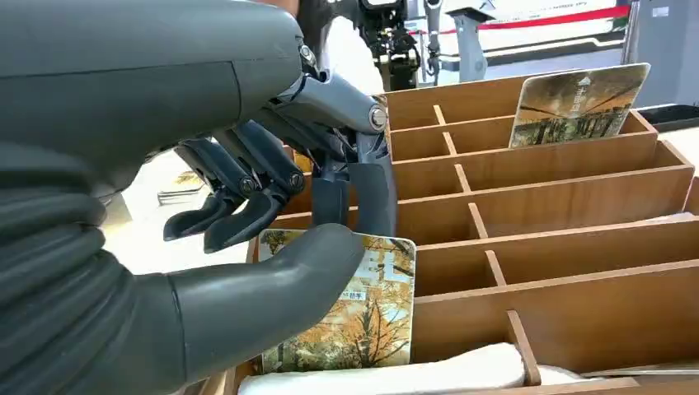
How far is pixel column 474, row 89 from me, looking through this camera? 23.6cm
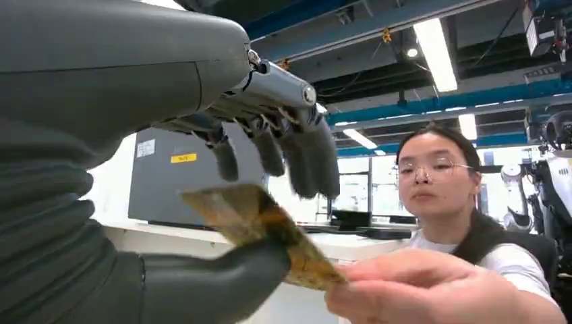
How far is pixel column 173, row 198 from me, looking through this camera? 52.2cm
